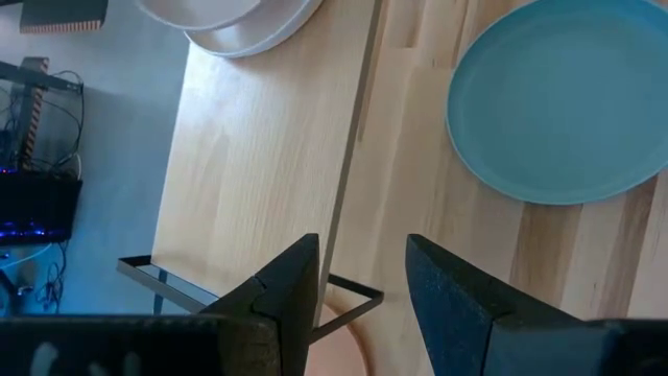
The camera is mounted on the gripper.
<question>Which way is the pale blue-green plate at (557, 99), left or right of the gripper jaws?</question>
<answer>right</answer>
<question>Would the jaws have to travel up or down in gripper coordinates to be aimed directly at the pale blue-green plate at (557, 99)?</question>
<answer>up</answer>
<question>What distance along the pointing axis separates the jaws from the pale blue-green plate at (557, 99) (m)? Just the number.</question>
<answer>0.220</answer>
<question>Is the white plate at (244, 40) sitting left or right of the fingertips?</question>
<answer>left</answer>
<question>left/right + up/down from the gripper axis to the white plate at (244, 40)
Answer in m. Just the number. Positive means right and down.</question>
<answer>-0.085, -0.077</answer>
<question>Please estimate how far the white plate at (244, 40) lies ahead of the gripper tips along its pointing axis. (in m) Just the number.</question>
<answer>0.198</answer>
